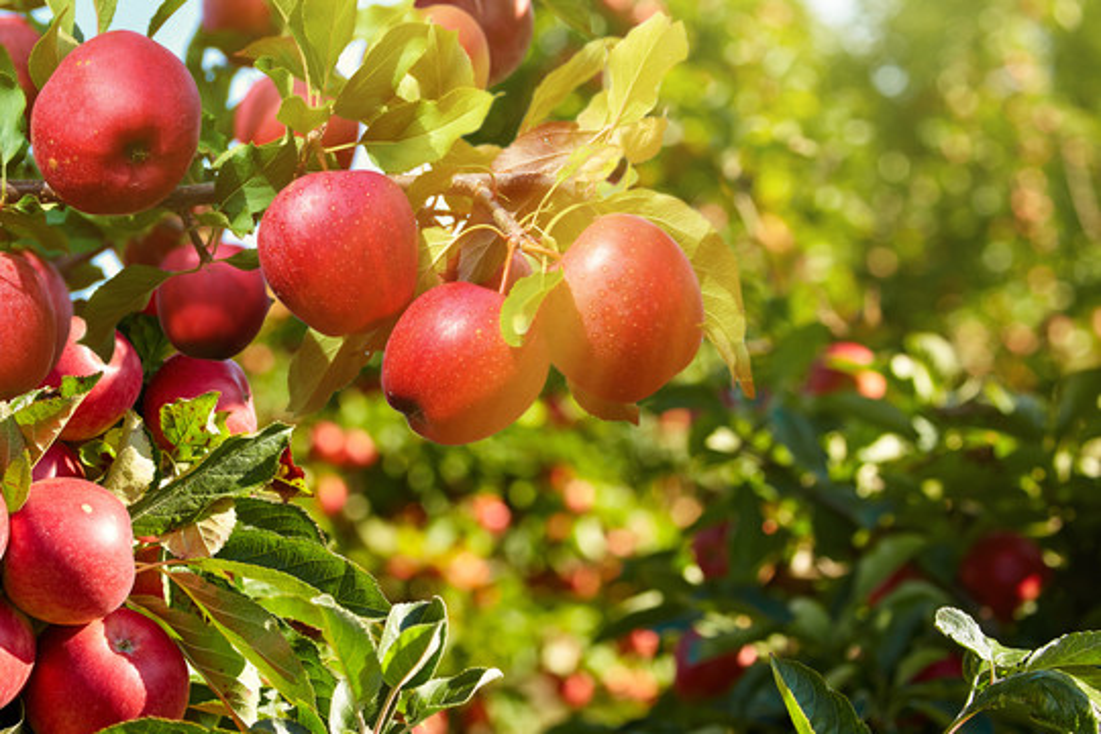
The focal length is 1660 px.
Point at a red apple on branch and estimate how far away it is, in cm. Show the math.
Location: (117, 125)
Opposite edges: (82, 211), (149, 39)
Span in pixels = sqrt((149 - 82)^2 + (211 - 39)^2) = 185 px
Physical span: about 7.7 cm
Distance from the camera = focal length * physical span / span in pixels = 1660 * 7.7 / 185 = 69.1 cm
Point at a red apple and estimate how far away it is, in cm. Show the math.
Location: (624, 310)
Opposite edges: (614, 400), (633, 215)
Span in pixels = sqrt((633 - 614)^2 + (400 - 215)^2) = 186 px
Physical span: about 7.8 cm
Distance from the camera = focal length * physical span / span in pixels = 1660 * 7.8 / 186 = 69.6 cm
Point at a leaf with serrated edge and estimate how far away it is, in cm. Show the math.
Location: (213, 482)
Opposite edges: (133, 527), (290, 431)
Span in pixels = sqrt((290 - 133)^2 + (527 - 431)^2) = 184 px
Physical span: about 7.6 cm
Distance from the camera = focal length * physical span / span in pixels = 1660 * 7.6 / 184 = 68.6 cm
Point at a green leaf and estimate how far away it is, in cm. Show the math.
Location: (300, 569)
Opposite edges: (225, 545), (388, 602)
Span in pixels = sqrt((388 - 225)^2 + (602 - 545)^2) = 173 px
Physical span: about 7.4 cm
Distance from the camera = focal length * physical span / span in pixels = 1660 * 7.4 / 173 = 71.0 cm
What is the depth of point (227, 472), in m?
0.686
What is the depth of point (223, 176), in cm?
73.9
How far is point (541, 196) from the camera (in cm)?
75.0
